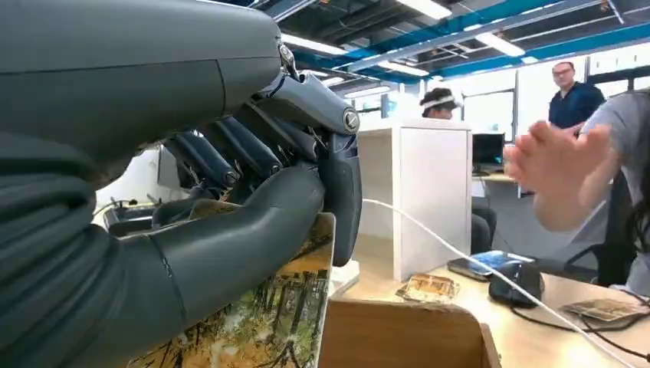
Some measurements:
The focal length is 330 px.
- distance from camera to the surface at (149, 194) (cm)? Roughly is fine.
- Around 119 centimetres
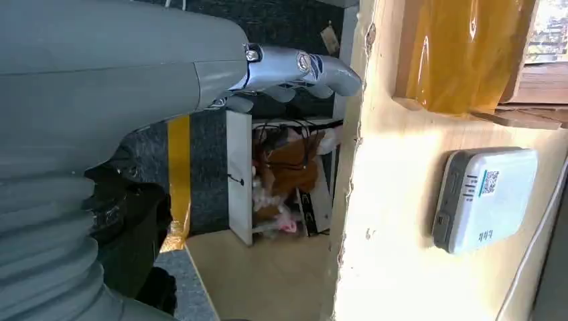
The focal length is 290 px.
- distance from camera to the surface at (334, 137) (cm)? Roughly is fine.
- Around 119 centimetres
